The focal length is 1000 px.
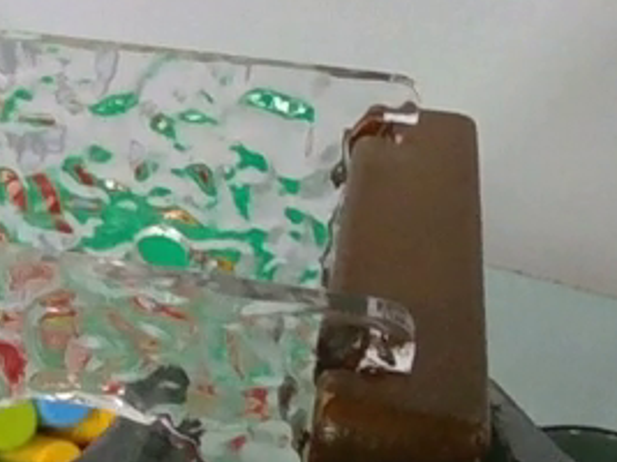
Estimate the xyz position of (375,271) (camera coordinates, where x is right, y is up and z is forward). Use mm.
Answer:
(8, -5, 120)

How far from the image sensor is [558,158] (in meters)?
0.623

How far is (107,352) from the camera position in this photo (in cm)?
11.3

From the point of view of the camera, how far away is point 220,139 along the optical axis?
0.188 metres

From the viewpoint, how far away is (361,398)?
9.9 centimetres

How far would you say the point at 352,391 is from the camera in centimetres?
10.0

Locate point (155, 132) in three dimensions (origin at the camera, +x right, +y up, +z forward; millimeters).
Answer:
(-29, 18, 188)

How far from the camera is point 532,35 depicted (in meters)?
0.595

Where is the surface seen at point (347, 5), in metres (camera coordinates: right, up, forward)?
(0.026, 0.146, 0.656)

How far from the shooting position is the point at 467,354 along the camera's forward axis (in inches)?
4.25

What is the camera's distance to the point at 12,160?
193 mm

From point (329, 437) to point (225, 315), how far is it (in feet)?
0.062

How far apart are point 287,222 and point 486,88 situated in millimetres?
460

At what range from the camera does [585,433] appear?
36.2 cm

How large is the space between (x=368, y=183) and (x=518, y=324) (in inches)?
19.24
